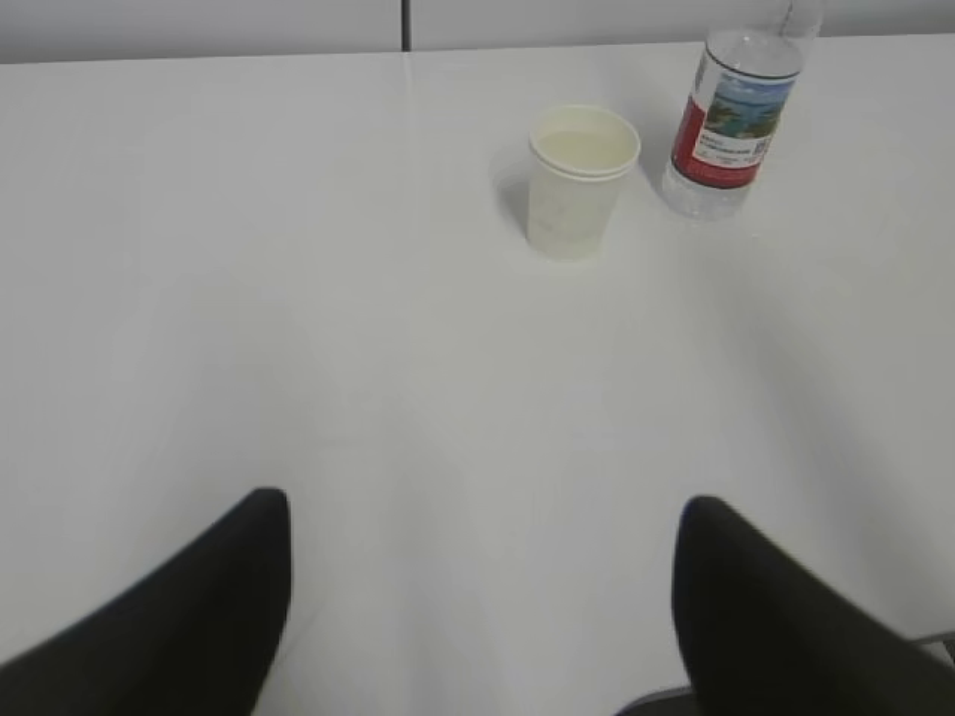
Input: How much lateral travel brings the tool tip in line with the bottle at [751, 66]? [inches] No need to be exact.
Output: 6 in to the right.
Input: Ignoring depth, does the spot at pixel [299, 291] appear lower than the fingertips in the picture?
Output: No.
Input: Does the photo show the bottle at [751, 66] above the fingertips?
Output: Yes.
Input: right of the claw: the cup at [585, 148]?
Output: Yes.
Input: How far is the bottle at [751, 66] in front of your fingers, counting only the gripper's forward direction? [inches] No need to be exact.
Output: Around 15 in.
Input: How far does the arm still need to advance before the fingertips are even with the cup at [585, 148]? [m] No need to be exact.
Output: Around 0.39 m.
